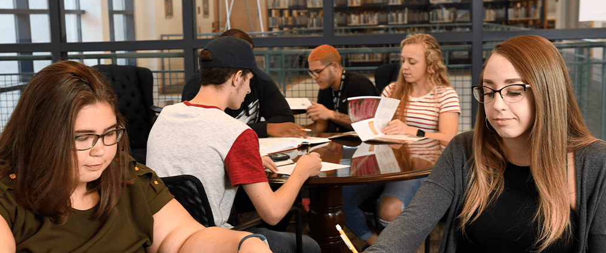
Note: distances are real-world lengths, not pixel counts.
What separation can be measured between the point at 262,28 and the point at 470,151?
319 cm

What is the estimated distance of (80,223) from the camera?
123 cm

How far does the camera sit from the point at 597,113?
429 cm

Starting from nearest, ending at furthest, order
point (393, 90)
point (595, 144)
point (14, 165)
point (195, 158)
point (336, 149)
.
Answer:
point (14, 165) → point (595, 144) → point (195, 158) → point (336, 149) → point (393, 90)

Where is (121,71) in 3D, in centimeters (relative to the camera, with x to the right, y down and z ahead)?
(-129, -39, 398)

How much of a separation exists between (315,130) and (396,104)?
0.78 metres

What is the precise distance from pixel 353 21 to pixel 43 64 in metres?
2.59

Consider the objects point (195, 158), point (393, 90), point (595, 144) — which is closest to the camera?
point (595, 144)

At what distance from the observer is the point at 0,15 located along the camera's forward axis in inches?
186

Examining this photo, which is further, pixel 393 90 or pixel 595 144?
pixel 393 90

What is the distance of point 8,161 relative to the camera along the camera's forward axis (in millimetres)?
1173

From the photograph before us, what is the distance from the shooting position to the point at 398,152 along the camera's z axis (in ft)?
8.36

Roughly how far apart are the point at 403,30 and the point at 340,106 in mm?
1008

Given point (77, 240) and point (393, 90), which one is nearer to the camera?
point (77, 240)

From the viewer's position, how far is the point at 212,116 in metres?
1.90

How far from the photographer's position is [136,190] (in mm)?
1352

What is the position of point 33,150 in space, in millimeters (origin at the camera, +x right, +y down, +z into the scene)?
(-554, 48, 1138)

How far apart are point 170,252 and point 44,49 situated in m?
3.82

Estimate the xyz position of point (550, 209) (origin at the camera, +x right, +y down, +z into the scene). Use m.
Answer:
(0.58, 0.20, 1.36)

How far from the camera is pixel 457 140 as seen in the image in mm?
1572

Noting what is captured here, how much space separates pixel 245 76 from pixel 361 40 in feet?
7.62

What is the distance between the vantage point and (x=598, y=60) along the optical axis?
13.7ft

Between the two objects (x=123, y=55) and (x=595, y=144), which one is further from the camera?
(x=123, y=55)
